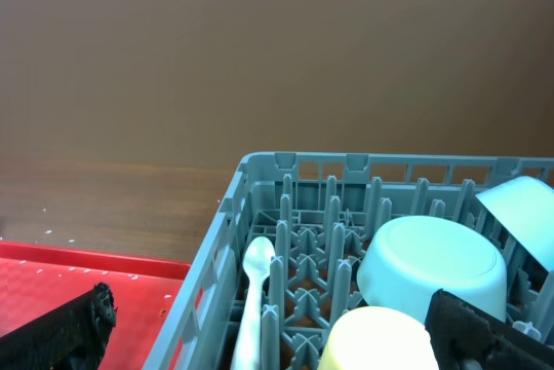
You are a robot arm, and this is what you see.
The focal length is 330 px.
Q: In the left-right direction, how far is the bowl @ (429, 256) from the fingers? Give it in inches.
A: right 4.9
Q: Is the bowl @ (429, 256) beyond where the jaws end up after a 4.4in advance along their pointing direction?
A: yep
